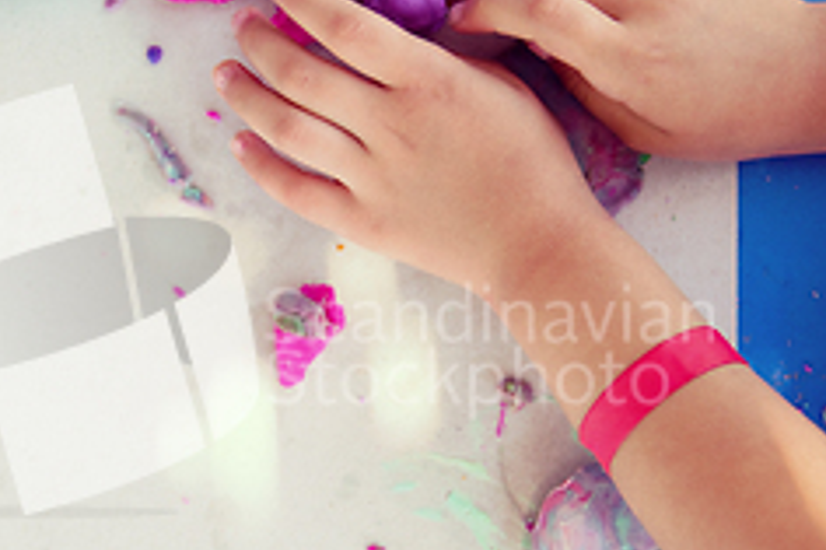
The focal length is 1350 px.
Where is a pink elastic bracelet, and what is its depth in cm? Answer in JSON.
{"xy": [652, 387], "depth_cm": 35.5}
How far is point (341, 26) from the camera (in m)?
0.38
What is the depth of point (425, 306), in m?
0.41
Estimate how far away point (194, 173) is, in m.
0.41
